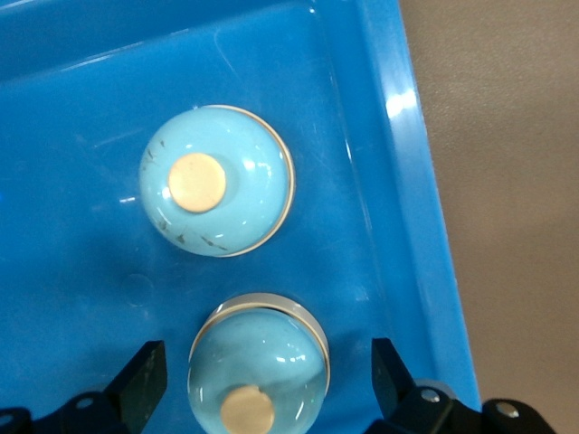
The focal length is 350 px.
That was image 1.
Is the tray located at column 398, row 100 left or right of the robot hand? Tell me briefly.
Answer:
Going by the photo, right.
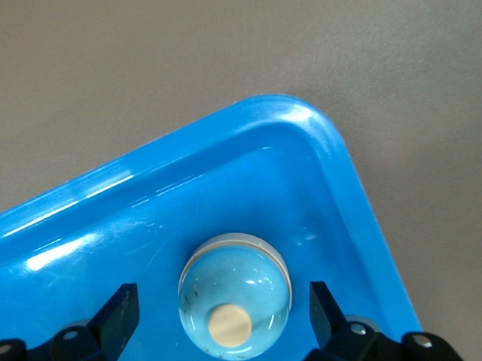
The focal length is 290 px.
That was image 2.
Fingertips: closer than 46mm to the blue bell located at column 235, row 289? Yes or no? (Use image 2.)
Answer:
Yes
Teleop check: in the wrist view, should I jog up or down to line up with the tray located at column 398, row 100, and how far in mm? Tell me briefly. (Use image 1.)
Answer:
Nudge it 105mm up.
